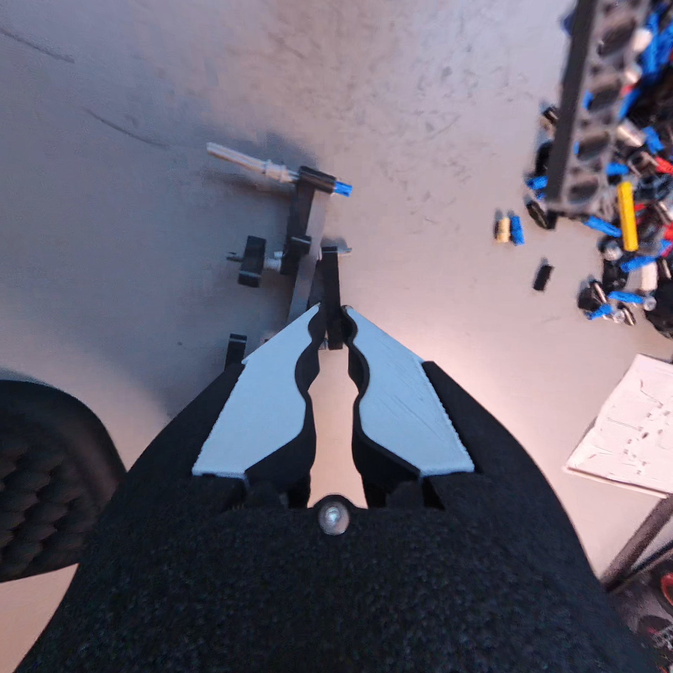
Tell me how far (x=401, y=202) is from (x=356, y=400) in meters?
0.116

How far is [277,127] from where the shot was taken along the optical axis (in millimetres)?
129

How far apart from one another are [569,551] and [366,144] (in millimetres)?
159

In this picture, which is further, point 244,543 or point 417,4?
point 417,4

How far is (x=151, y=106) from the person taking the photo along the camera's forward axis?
12.1cm

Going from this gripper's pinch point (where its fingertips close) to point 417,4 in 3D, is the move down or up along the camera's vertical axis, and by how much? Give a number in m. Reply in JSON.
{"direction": "up", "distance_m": 0.128}

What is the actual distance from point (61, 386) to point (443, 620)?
20.2cm

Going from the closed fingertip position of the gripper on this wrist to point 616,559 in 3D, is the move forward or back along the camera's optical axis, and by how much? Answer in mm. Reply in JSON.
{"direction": "forward", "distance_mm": 132}

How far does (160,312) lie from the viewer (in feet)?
0.490

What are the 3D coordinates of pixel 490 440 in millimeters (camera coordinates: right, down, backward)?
(38, 26, -70)

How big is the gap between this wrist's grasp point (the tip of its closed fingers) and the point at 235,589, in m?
0.123

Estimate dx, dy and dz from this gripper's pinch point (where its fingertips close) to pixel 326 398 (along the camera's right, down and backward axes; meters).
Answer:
(-0.007, 0.054, -0.027)

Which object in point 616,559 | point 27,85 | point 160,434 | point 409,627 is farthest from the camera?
point 616,559

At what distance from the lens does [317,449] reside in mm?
193

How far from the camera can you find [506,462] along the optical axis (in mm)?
65

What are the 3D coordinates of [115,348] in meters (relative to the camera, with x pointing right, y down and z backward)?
(-0.119, 0.006, -0.152)

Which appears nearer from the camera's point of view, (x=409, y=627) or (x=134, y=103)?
(x=409, y=627)

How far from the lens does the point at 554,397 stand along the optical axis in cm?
20.4

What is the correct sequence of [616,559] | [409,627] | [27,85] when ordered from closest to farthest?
[409,627], [27,85], [616,559]

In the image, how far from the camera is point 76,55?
11.2 centimetres

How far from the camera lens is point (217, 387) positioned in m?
0.086

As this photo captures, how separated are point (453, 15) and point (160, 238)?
0.546 feet

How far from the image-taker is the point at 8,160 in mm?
120

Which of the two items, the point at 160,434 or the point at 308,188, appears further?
the point at 308,188

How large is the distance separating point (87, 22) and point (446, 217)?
172 millimetres

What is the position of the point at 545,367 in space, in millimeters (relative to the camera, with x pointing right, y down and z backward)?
(144, 22, -195)

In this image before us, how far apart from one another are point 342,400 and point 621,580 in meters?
0.389
